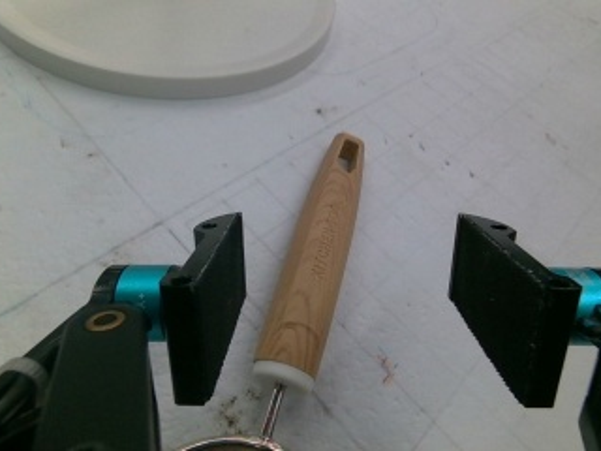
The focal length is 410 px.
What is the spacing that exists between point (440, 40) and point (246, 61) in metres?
0.156

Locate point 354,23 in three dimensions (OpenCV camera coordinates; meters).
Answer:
(0.038, -0.141, 0.283)

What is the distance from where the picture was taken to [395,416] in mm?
142

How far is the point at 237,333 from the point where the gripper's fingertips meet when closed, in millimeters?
59

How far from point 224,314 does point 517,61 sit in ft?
1.009

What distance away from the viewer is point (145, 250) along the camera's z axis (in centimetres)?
16.0

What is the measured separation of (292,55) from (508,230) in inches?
7.02

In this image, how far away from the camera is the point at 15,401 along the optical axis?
0.062m

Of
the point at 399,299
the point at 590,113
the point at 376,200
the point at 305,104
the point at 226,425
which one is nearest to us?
the point at 226,425

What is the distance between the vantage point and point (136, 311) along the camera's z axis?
0.070 meters

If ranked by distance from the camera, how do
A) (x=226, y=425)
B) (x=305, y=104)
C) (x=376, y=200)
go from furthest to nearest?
(x=305, y=104) > (x=376, y=200) > (x=226, y=425)

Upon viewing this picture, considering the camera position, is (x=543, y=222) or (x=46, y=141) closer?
(x=46, y=141)

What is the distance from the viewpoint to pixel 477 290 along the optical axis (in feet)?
0.303

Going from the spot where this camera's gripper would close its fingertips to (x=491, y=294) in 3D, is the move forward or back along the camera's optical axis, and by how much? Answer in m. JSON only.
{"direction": "back", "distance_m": 0.027}

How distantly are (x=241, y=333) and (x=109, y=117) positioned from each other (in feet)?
0.403

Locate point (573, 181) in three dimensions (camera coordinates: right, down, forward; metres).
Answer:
(0.159, -0.026, 0.232)

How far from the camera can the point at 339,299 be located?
0.537ft

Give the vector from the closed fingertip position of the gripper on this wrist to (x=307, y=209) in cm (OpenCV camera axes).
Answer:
(-0.9, -1.4, 6.0)

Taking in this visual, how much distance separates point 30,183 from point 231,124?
0.299 feet

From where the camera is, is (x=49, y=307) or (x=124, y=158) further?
(x=124, y=158)

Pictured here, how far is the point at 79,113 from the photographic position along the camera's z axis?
0.193m

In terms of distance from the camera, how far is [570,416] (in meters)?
0.153

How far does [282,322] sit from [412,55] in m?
0.218

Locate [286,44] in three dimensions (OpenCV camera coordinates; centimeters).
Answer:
(-0.8, -10.5, 23.7)

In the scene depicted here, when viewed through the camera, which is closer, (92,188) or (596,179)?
(92,188)

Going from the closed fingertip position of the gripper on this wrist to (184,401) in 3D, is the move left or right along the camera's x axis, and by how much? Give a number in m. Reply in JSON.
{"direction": "left", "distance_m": 0.034}

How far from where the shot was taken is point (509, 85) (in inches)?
10.85
